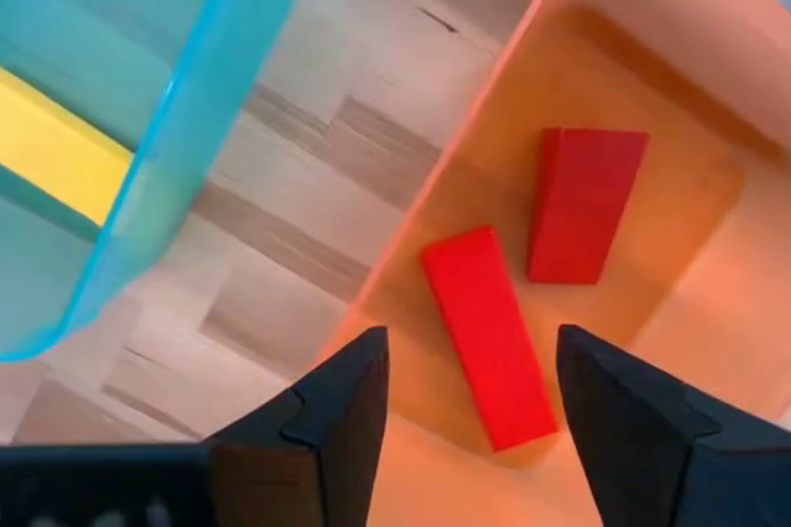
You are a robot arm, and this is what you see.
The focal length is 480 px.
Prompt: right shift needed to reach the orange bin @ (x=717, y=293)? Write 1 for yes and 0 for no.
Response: 1

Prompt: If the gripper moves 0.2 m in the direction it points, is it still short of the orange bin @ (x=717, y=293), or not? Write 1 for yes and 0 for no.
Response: 0

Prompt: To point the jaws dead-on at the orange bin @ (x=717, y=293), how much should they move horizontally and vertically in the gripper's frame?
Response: right 0.110 m, then down 0.026 m

